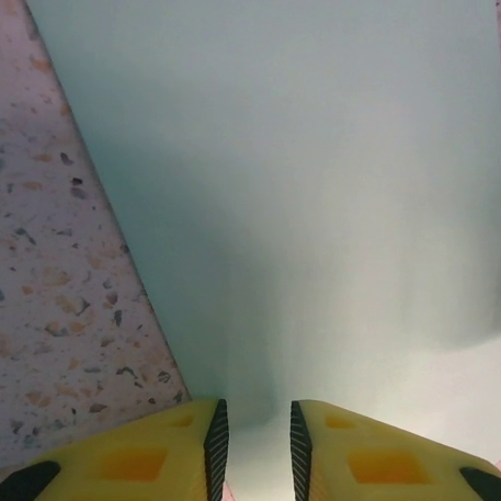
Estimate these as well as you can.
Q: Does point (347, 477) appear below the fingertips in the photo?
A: Yes
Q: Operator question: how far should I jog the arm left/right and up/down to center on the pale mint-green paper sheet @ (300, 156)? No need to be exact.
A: Right by 1 cm, then up by 5 cm
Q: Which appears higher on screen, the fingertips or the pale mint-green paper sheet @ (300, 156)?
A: The pale mint-green paper sheet @ (300, 156)
